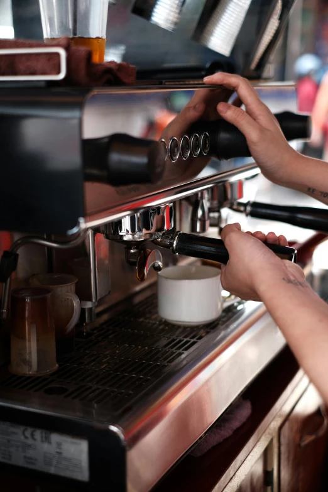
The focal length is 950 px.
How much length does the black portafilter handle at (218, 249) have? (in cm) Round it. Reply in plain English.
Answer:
About 14 centimetres, I think.
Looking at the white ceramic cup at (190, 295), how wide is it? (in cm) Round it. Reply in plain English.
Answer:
I'd estimate 8 centimetres.
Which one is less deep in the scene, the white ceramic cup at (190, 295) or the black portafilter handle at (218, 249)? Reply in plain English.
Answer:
I'd say the black portafilter handle.
